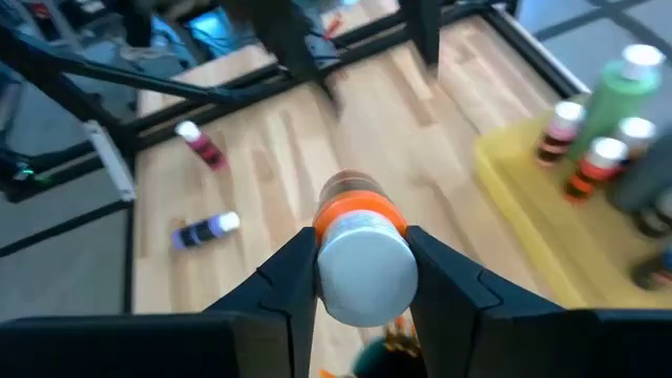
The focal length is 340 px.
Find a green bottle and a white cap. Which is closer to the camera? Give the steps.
Green bottle: at (628, 84), depth ≈ 34.9 cm
White cap: at (368, 267), depth ≈ 8.5 cm
Comparison: 8.5 < 34.9
Answer: white cap
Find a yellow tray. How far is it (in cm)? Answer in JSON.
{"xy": [584, 245], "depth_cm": 41.1}
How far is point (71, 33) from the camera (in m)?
1.80
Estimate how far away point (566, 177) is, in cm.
45.6
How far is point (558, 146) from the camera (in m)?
0.43
